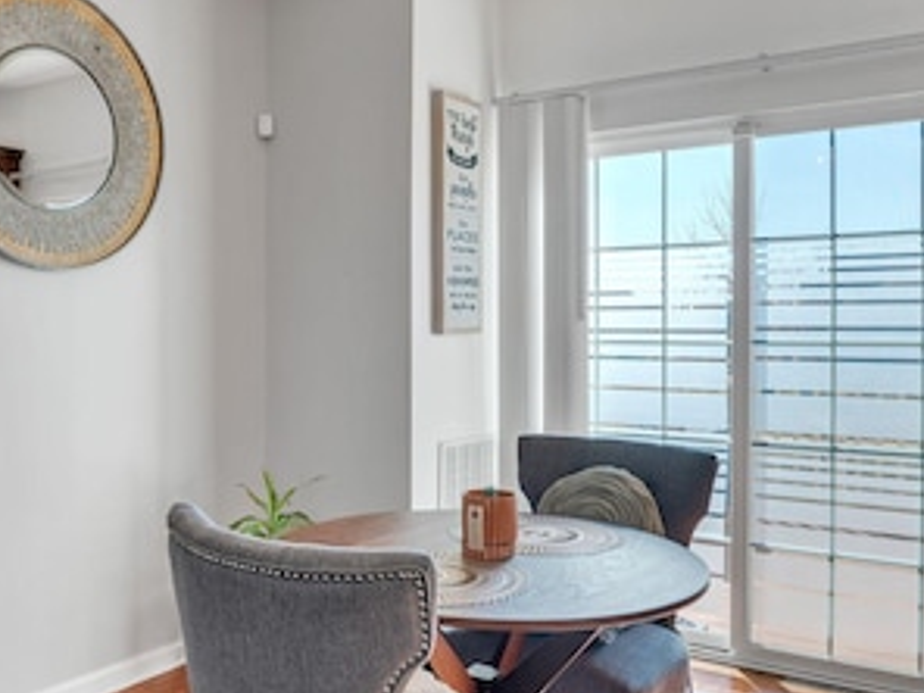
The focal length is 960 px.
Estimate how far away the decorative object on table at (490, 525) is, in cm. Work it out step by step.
Edges: (490, 487), (490, 564)
Physical span: about 16.1 cm
Apparent span = 564 - 487 = 77 px
Distance = focal length * physical span / apparent span = 960 * 16.1 / 77 = 200.7 cm
